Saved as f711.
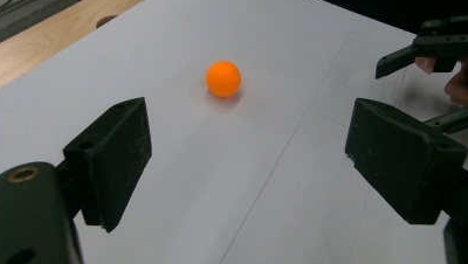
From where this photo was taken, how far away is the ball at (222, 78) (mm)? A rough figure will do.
Roughly 273 millimeters from the viewpoint.
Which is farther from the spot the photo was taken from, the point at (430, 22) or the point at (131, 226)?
The point at (430, 22), it's more distant.
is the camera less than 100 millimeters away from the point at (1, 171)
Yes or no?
No.
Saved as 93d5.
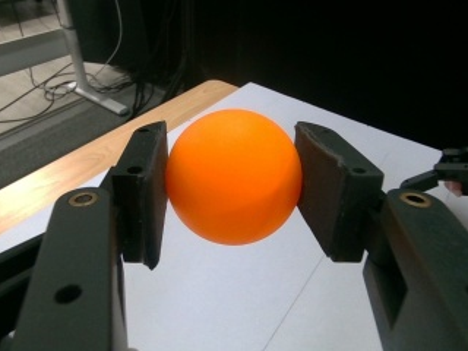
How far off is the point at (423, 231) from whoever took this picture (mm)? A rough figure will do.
It's about 68 millimeters away.
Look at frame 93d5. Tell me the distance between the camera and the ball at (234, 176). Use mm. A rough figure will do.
Maybe 91 millimeters.
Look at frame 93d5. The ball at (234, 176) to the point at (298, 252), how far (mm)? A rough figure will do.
That's roughly 296 millimeters.
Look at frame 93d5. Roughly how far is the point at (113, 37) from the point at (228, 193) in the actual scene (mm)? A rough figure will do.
My estimate is 2054 millimeters.
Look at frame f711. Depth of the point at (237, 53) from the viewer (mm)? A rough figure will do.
349 millimeters.
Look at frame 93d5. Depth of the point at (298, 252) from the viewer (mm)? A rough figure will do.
About 364 millimeters from the camera.
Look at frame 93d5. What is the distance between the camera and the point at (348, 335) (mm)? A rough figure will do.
Approximately 299 millimeters.
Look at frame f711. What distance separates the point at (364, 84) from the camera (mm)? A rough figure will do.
About 340 millimeters.
